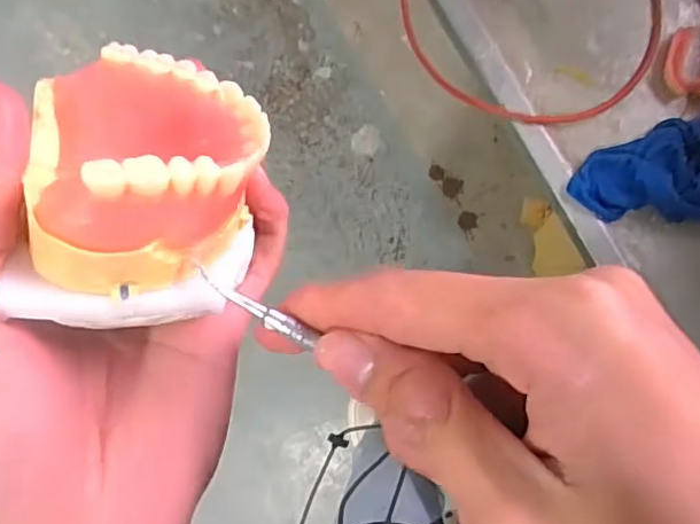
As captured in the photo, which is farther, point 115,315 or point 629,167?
point 629,167

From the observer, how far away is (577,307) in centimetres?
12.5

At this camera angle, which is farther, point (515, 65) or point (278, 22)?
point (278, 22)

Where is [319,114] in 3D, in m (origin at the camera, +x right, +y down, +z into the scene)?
(-0.063, -0.298, 1.392)

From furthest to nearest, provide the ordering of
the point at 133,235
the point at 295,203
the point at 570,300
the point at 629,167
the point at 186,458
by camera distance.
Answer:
the point at 295,203
the point at 629,167
the point at 186,458
the point at 133,235
the point at 570,300

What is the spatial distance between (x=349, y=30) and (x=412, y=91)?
0.504 ft

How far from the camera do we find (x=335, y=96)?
4.534ft

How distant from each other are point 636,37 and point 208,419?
562 mm

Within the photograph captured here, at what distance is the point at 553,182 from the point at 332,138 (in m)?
0.838

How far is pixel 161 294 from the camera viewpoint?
0.540ft

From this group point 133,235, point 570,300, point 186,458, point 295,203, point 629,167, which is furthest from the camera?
point 295,203

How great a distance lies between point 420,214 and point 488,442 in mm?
1222

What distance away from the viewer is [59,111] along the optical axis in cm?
17.6

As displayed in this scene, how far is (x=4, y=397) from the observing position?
14.9cm

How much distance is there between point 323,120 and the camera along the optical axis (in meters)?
1.389

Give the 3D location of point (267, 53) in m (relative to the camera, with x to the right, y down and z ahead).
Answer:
(-0.170, -0.423, 1.406)

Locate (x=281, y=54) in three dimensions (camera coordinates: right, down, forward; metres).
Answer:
(-0.141, -0.419, 1.401)

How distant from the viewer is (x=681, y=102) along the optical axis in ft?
1.923

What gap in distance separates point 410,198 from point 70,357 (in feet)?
3.905

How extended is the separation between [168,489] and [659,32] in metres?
0.590

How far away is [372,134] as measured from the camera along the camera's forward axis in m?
1.358

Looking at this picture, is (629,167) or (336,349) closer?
(336,349)

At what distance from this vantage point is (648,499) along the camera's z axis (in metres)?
0.116
